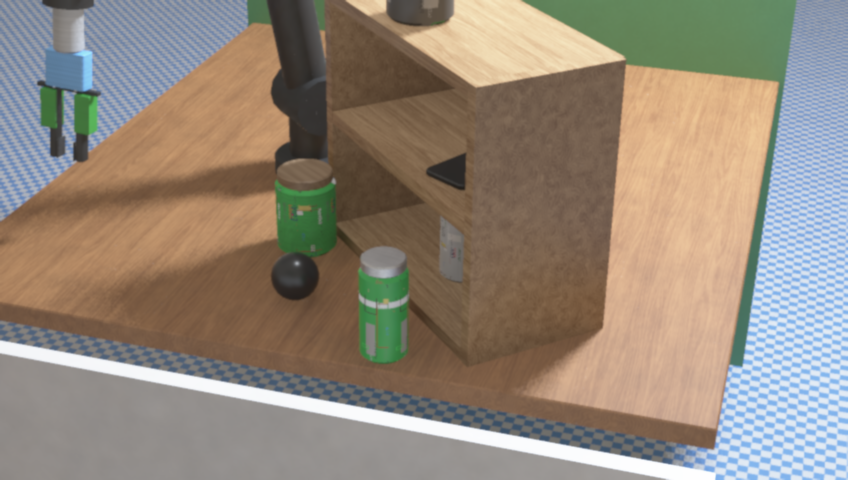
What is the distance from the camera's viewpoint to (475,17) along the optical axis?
66.04 inches

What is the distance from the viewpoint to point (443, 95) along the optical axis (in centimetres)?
191.1

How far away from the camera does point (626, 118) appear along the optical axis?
2337 mm

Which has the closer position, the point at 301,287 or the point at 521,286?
the point at 521,286

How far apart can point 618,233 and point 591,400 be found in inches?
17.07

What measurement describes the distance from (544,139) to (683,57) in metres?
1.074

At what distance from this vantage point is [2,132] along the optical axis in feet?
12.552

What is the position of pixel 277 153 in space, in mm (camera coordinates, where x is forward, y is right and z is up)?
(2106, -231, 136)

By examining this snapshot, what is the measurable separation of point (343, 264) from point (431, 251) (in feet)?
0.407

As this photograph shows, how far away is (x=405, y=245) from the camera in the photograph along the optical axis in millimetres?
1878

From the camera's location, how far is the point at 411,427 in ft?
4.091

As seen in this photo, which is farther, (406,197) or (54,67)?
(406,197)

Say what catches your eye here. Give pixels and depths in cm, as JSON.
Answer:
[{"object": "jar", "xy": [383, 305], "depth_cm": 159.6}]

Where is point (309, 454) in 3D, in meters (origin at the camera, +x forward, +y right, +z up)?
(1.293, -0.111, -0.207)

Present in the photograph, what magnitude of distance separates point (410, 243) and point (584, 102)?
0.426m

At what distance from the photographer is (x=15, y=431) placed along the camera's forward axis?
4.579 feet

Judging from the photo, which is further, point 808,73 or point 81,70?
point 808,73

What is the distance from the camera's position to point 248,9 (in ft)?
9.030
